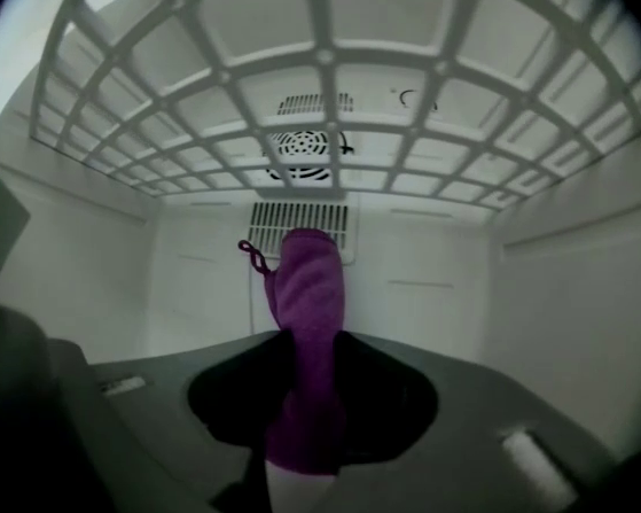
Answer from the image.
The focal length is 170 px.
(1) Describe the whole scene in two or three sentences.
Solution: A purple cloth item with a small hanging loop is held between the dark fingers of a gripper. Behind it is the inside of a white, box-like enclosure with slatted vents on the far wall. A pale wire or plastic rack with a grid pattern stretches across the upper part of the view.
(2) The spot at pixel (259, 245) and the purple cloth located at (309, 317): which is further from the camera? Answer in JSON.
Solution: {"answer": "spot at pixel (259, 245)"}
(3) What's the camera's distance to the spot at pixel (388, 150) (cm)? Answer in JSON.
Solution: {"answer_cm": 14.1}
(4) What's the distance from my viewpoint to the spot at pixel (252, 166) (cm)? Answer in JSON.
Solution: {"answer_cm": 9.8}
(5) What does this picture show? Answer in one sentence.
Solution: It shows a gripper holding a purple cloth item inside a white compartment that has a grid-like rack and vents at the back.
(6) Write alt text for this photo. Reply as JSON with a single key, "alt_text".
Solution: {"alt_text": "A gripper holding a purple cloth item with a loop inside a white enclosure with vents and a grid rack overhead"}
